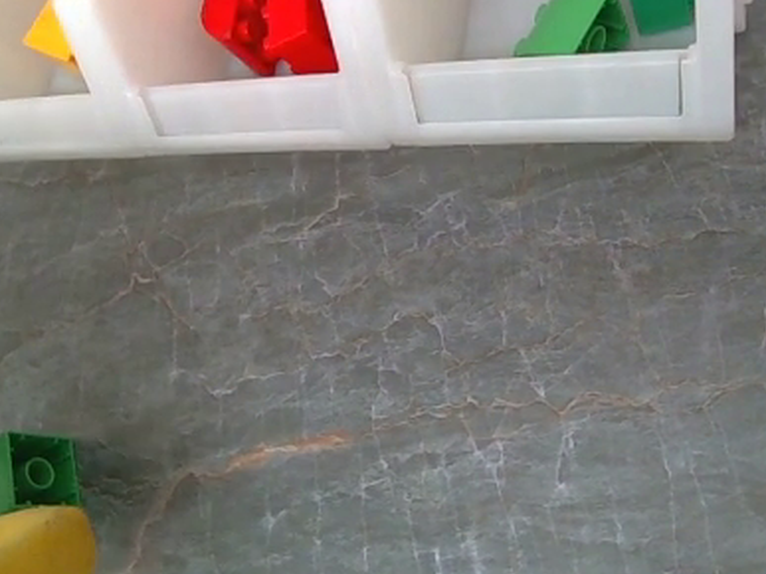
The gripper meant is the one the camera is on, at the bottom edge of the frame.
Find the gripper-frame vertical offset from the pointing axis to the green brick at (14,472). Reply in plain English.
It's 5.2 in down.
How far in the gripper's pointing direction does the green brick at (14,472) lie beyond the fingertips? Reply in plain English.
Approximately 6.4 in.
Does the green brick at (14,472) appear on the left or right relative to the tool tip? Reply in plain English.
Left, as far as I can tell.
